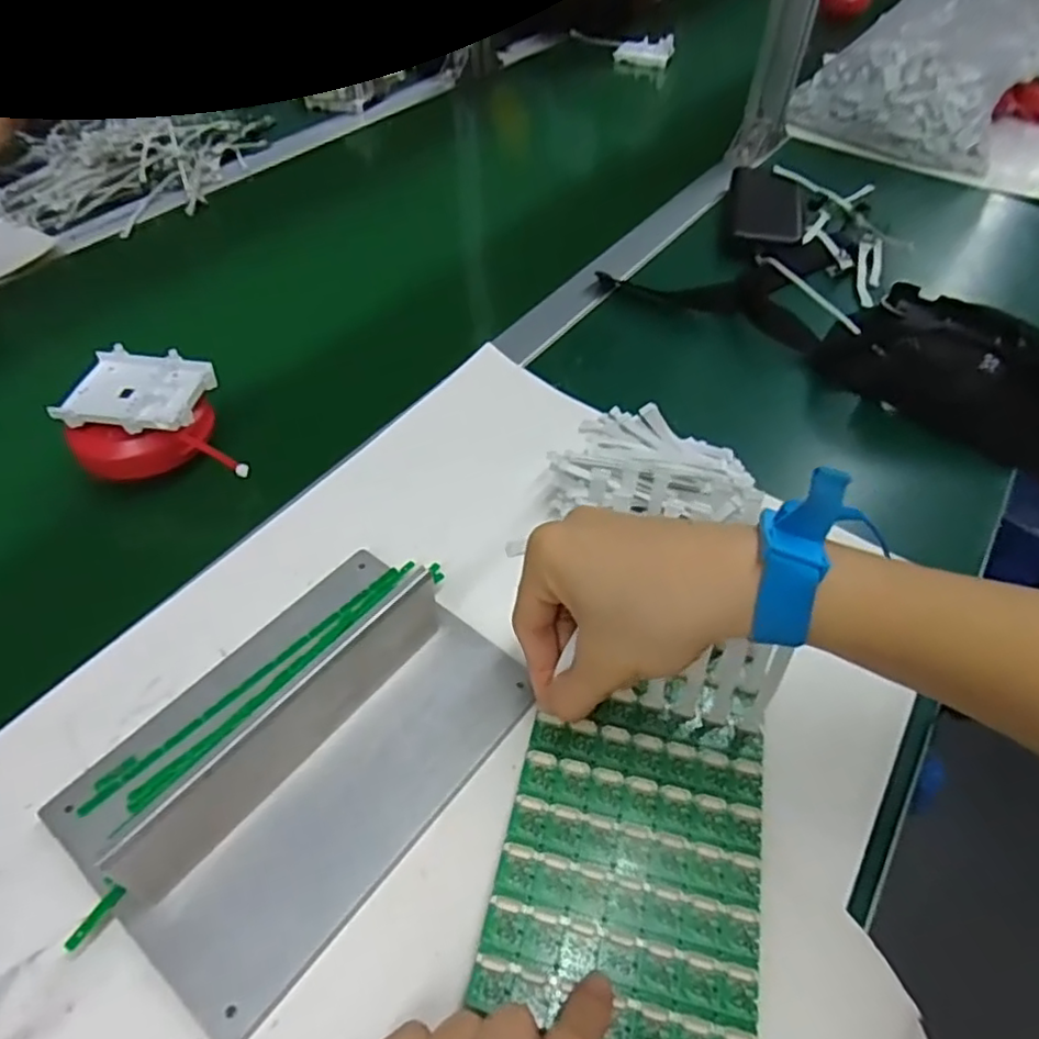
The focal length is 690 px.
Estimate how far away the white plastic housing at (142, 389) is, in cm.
44.6
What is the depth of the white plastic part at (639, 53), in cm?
110.4
